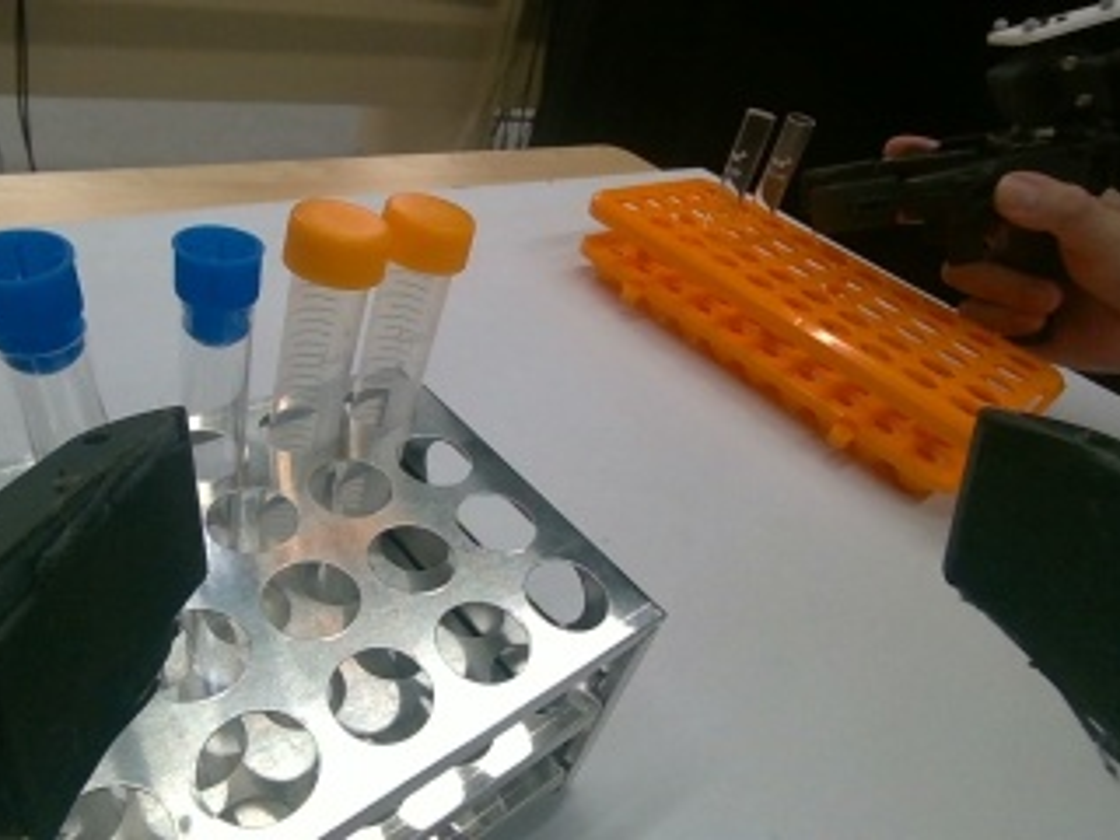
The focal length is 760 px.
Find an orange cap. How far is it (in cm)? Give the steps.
Position in the image: (337, 250)
Edges: (289, 234), (385, 253)
Size in pixels = √((385 − 289)² + (253 − 234)²) = 98 px
Real size ≈ 1.9 cm
Depth = focal length × real size / size in pixels = 760 × 1.9 / 98 = 14.7 cm
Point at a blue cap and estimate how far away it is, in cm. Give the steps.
Position in the image: (218, 253)
Edges: (217, 225), (217, 344)
Size in pixels = 344 − 225 = 119 px
Real size ≈ 2.3 cm
Depth = focal length × real size / size in pixels = 760 × 2.3 / 119 = 14.7 cm
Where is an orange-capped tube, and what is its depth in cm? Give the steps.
Position in the image: (428, 222)
Edges: (393, 434), (433, 196)
Size in pixels = √((433 − 393)² + (434 − 196)²) = 241 px
Real size ≈ 5.7 cm
Depth = focal length × real size / size in pixels = 760 × 5.7 / 241 = 18.0 cm
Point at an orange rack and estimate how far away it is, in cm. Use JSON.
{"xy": [852, 348], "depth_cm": 35.3}
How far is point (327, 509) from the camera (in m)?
0.163
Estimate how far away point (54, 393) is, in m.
0.128
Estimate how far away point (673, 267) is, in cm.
40.6
